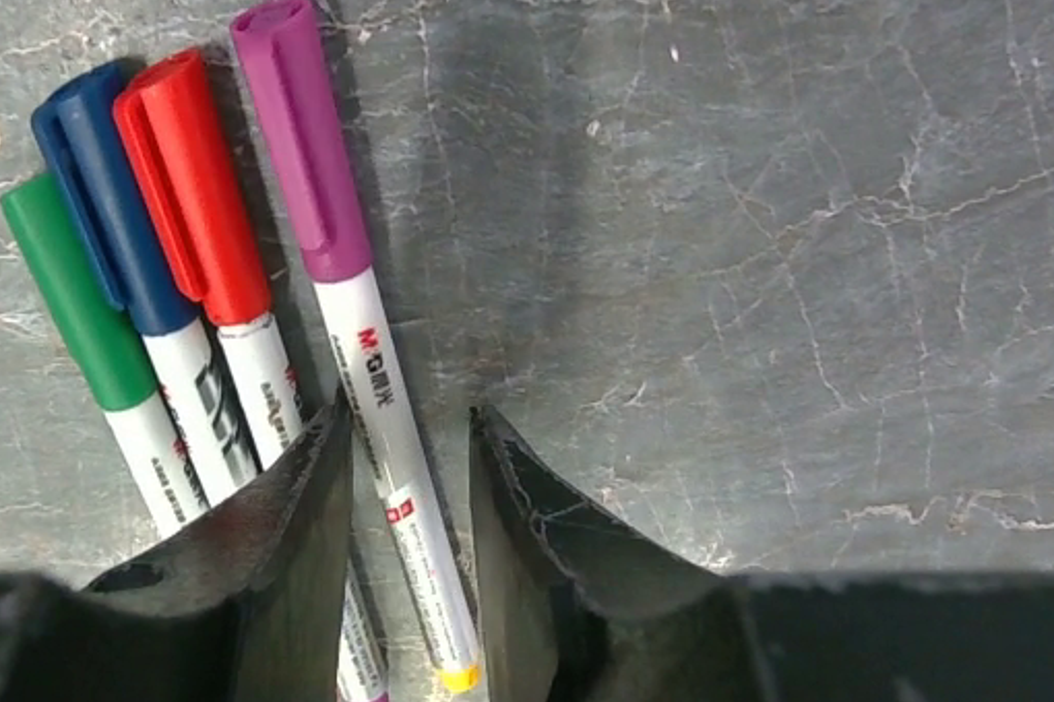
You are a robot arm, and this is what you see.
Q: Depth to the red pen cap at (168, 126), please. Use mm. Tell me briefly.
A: The depth of the red pen cap at (168, 126) is 115 millimeters.
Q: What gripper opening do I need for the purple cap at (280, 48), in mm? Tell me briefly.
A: The true width of the purple cap at (280, 48) is 11 millimeters.
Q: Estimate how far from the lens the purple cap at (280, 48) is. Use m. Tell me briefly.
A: The distance between the lens and the purple cap at (280, 48) is 0.11 meters.
